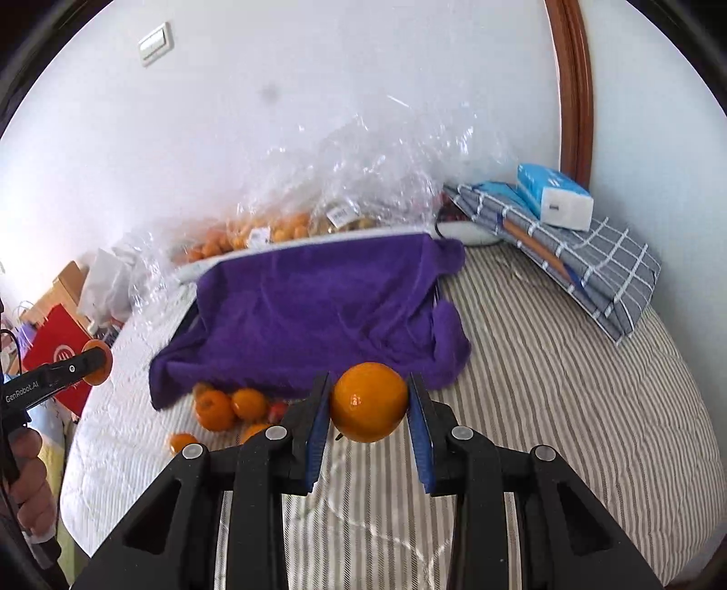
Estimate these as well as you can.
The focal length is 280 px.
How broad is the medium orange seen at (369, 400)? To grasp the medium orange seen at (369, 400), the gripper must open about 29 mm.
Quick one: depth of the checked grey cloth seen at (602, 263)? In this image, the depth of the checked grey cloth seen at (602, 263) is roughly 258 mm.
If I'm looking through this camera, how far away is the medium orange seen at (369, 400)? The distance between the lens and the medium orange seen at (369, 400) is 98 mm.
